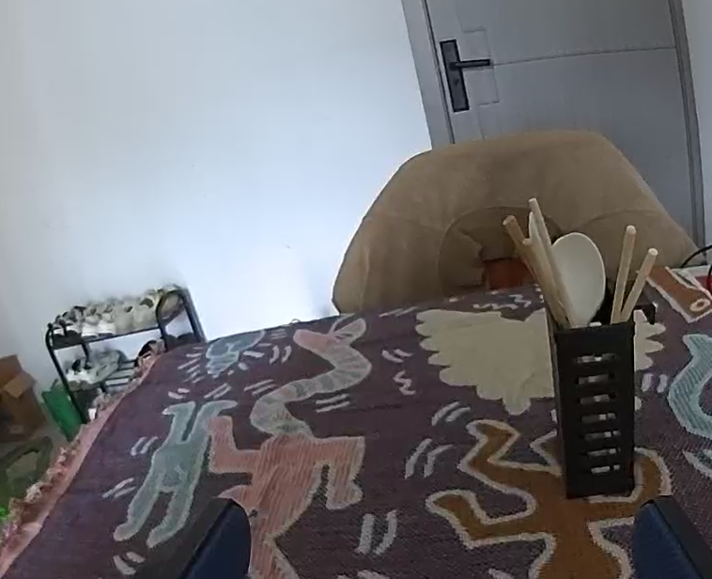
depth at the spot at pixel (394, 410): 50 cm
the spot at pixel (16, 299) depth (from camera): 238 cm
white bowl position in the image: not in view
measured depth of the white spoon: 33 cm
